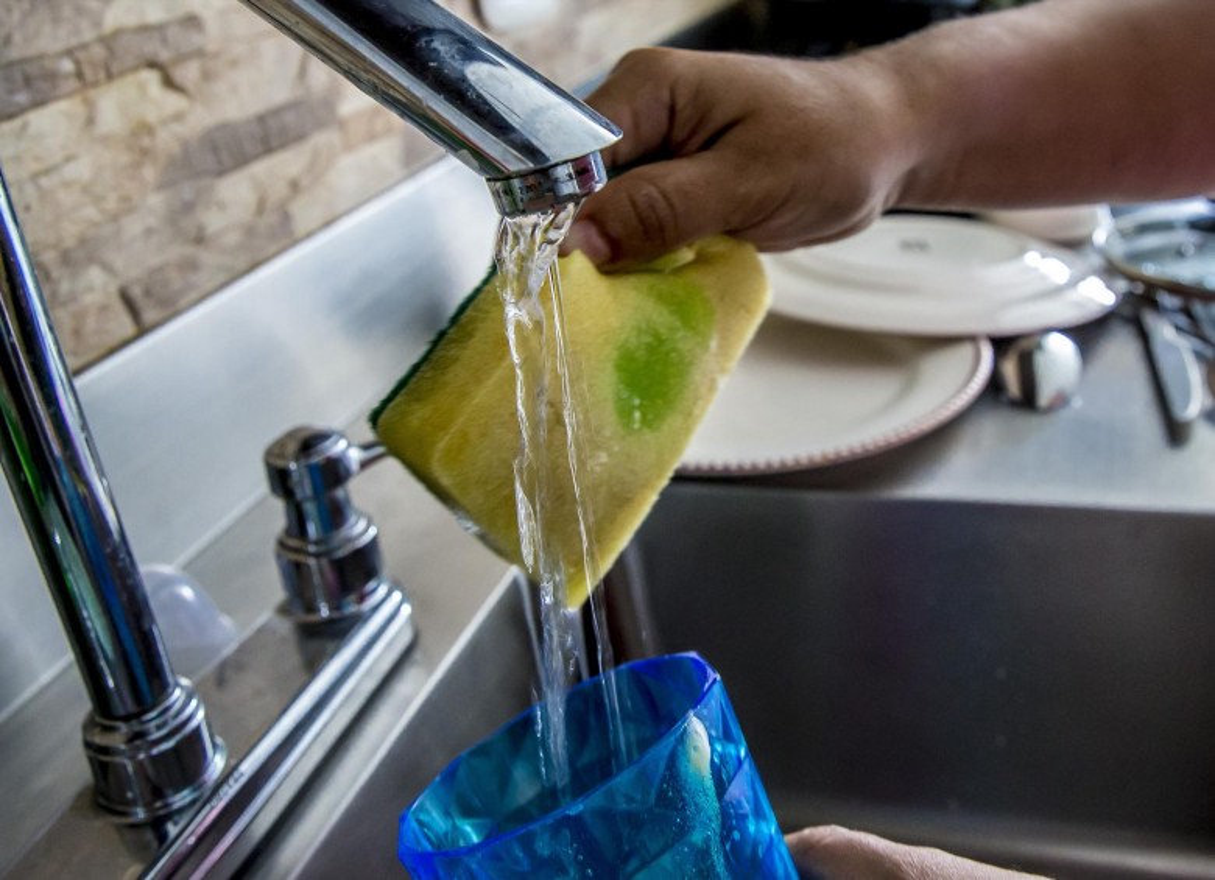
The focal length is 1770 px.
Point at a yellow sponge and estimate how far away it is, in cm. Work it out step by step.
Pixel: (620, 402)
Edge pixels: (430, 489), (764, 281)
Apparent size = sqrt((764 - 430)**2 + (489 - 281)**2) = 393 px
True size ~ 13.2 cm
Depth = focal length * true size / apparent size = 1770 * 13.2 / 393 = 59.5 cm
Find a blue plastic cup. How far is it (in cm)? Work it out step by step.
Pixel: (606, 792)
Edge pixels: (401, 826), (753, 767)
Apparent size = sqrt((753 - 401)**2 + (826 - 767)**2) = 357 px
True size ~ 10.1 cm
Depth = focal length * true size / apparent size = 1770 * 10.1 / 357 = 50.1 cm
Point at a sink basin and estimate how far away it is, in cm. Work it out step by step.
Pixel: (879, 678)
Edge pixels: (373, 709), (1214, 662)
Apparent size = sqrt((1214 - 373)**2 + (709 - 662)**2) = 842 px
True size ~ 37.2 cm
Depth = focal length * true size / apparent size = 1770 * 37.2 / 842 = 78.2 cm
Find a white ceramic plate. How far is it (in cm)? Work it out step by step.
Pixel: (938, 281)
Edge pixels: (770, 278), (1116, 296)
Apparent size = sqrt((1116 - 770)**2 + (296 - 278)**2) = 346 px
True size ~ 17.3 cm
Depth = focal length * true size / apparent size = 1770 * 17.3 / 346 = 88.5 cm
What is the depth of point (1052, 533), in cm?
75.9
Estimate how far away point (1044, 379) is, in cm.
83.0
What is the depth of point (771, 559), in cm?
79.3
